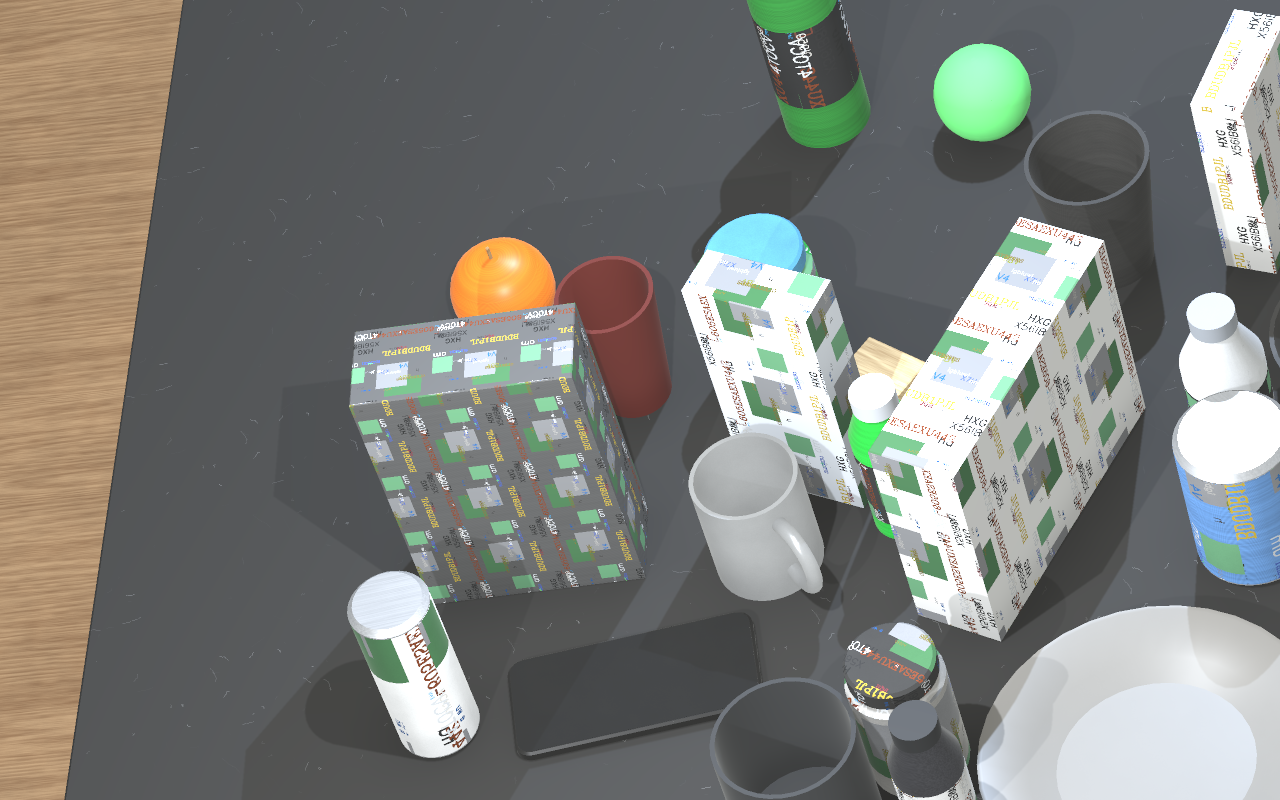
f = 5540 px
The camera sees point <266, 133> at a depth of 13ft.
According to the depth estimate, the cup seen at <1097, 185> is 12ft from the camera.
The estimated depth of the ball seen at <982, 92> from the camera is 12ft.
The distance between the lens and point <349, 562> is 12ft.
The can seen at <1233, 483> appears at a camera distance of 11ft.
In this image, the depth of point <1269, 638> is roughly 11ft.
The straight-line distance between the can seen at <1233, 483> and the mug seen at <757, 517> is 1ft.
